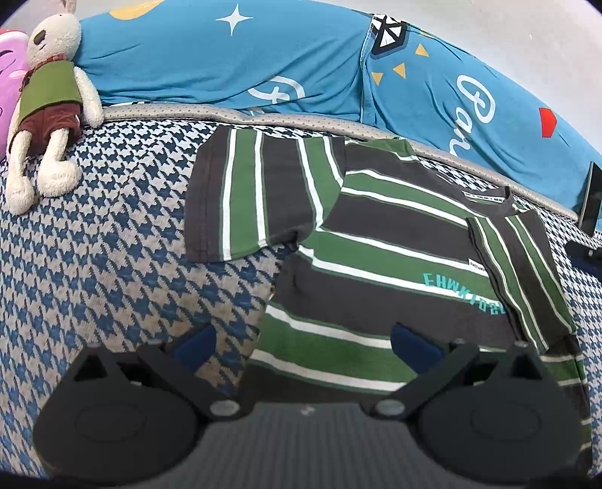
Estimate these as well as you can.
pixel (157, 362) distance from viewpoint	7.6 centimetres
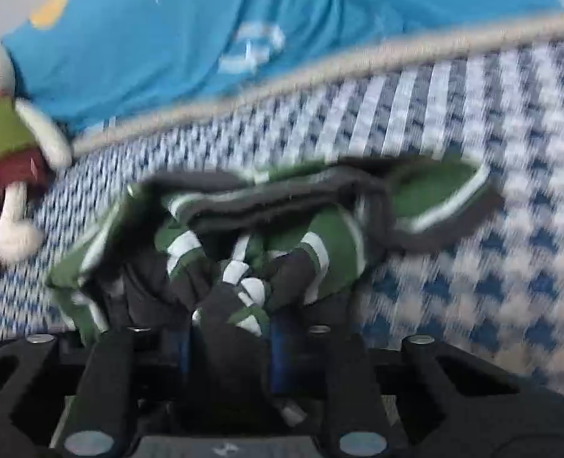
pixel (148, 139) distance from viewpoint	44.6 centimetres
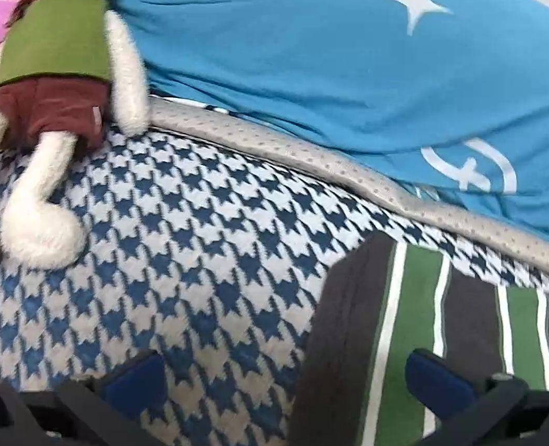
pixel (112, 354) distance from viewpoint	17.4 centimetres
